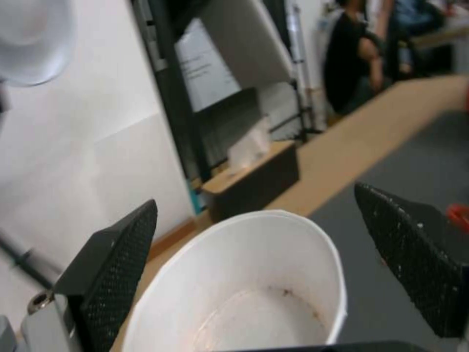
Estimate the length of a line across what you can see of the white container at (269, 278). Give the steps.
Physical size ≈ 22.5 cm
Edge pixels: (149, 287), (342, 274)
Size in pixels = √((342 - 149)² + (287 - 274)²) = 193 px
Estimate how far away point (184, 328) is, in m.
0.32
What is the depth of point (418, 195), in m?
0.41
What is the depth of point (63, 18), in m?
0.29
